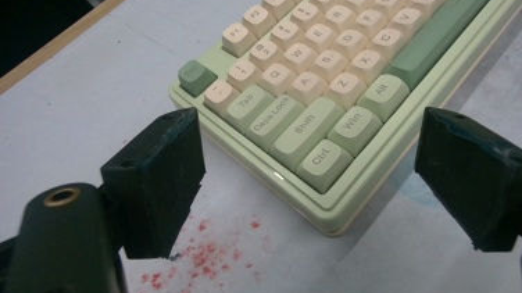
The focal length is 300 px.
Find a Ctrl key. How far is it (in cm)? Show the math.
Pixel: (325, 163)
Endpoints: (308, 184), (339, 146)
Span in pixels = √((339 − 308)² + (184 − 146)²) = 49 px
True span ≈ 2.2 cm
Distance from the camera = focal length × true span / span in pixels = 300 × 2.2 / 49 = 13.5 cm
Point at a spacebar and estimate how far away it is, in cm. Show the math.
Pixel: (411, 64)
Endpoints: (433, 16), (457, 36)
Span in pixels = √((457 − 433)² + (36 − 16)²) = 31 px
True span ≈ 1.7 cm
Distance from the camera = focal length × true span / span in pixels = 300 × 1.7 / 31 = 16.5 cm
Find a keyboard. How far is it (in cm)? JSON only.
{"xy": [350, 52], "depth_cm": 16.8}
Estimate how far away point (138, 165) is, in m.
0.071
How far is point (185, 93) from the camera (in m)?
0.189
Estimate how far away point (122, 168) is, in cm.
7.0
